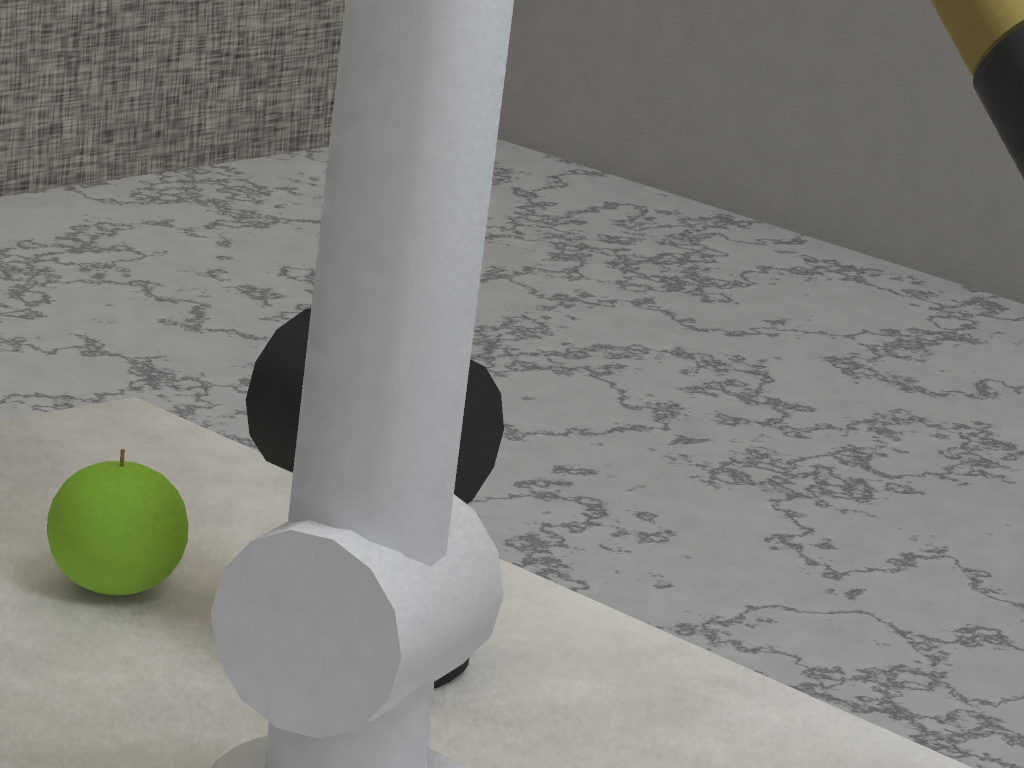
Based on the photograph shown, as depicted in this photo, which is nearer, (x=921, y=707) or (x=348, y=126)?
(x=348, y=126)

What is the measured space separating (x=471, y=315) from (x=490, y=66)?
0.130 m

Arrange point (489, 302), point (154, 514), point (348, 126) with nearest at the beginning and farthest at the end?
point (348, 126) → point (154, 514) → point (489, 302)

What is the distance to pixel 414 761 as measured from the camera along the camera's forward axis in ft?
7.340

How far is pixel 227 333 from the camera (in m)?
5.793

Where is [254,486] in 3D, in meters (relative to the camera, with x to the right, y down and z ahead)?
(-0.164, 0.065, 2.817)

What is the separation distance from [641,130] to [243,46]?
2.045 ft

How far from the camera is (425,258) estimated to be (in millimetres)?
2141

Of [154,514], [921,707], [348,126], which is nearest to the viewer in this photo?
[348,126]

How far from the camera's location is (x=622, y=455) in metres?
5.431

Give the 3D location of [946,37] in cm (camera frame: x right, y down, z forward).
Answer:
(62.0, -49.5, 630.8)

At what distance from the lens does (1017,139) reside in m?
2.040

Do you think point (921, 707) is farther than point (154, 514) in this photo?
Yes

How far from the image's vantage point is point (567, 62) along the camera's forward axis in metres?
6.837

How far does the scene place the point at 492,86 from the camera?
2133mm

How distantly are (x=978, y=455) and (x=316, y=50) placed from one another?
159.8cm

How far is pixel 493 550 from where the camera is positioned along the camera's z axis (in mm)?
2257

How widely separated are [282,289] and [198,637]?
3.490 meters

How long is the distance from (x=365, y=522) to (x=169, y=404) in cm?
331.1

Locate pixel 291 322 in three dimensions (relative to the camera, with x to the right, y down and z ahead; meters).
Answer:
(-0.125, -0.035, 2.500)

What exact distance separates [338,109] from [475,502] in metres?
3.075

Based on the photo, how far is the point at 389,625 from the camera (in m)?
2.162
